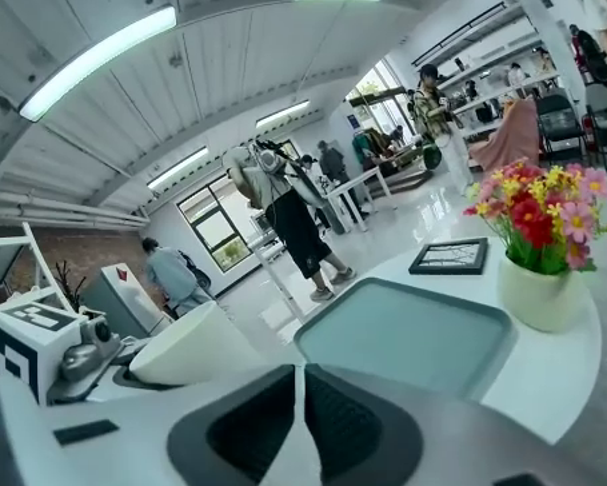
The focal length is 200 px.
The distance from the camera to the spot at pixel 399,210 exceeds that to the tray at 410,330 by two hundred seventy-four centimetres.
Along the optical axis, the spot at pixel 376,155 is offset behind the spot at pixel 251,102 by two hundred two centimetres.
The distance between the lens and the spot at pixel 211,95 is two hundred thirty-six centimetres.
Relative to the camera, the spot at pixel 379,271 sits at a depth of fifty centimetres.
Of the spot at pixel 394,214 and the spot at pixel 454,159, the camera is closer to the spot at pixel 454,159.
Going straight from the tray at 410,330 to the spot at pixel 454,159 covers two hundred forty-six centimetres.
